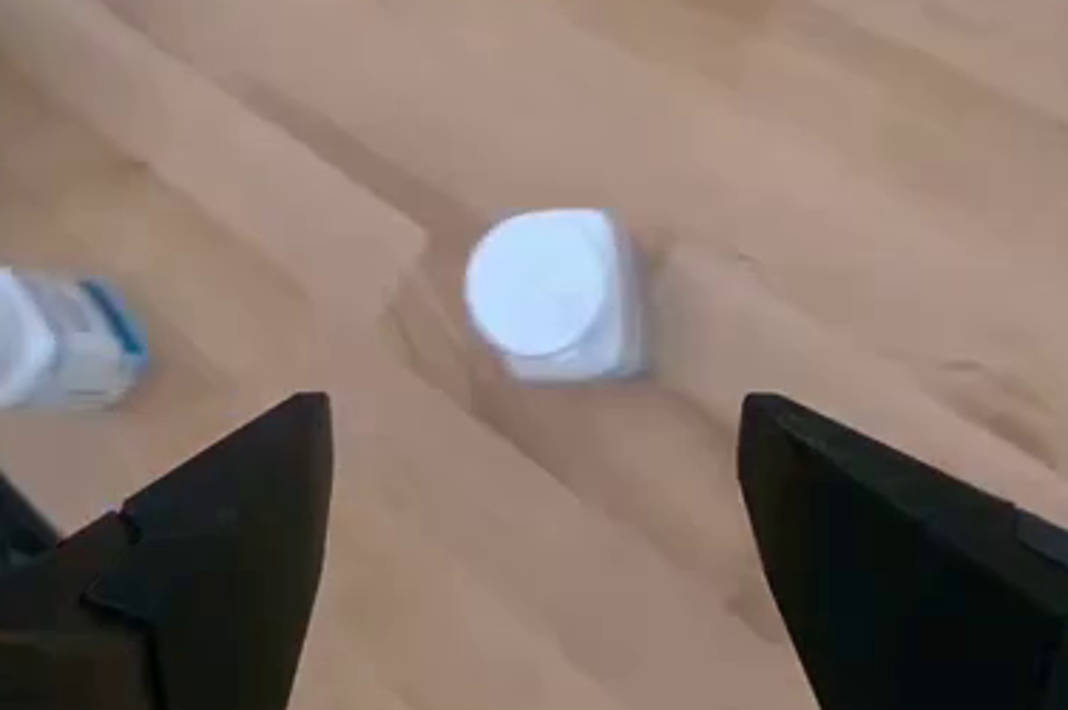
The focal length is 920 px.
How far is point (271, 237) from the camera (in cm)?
37.6
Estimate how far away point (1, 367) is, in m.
0.324
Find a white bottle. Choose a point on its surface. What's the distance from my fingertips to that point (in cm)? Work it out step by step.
Where the fingertips would meet: at (548, 425), depth ≈ 10.9 cm
White bottle: at (21, 336), depth ≈ 32.8 cm
Ahead = object depth - fingertip depth = 32.8 - 10.9 = 21.9 cm
Right of the fingertips ≈ -16.7 cm
Down from the fingertips ≈ 0.6 cm
Total distance = sqrt(ahead^2 + right^2 + down^2) = sqrt(21.9^2 + (-16.7)^2 + 0.6^2) = 27.5 cm
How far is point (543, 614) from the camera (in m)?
0.316
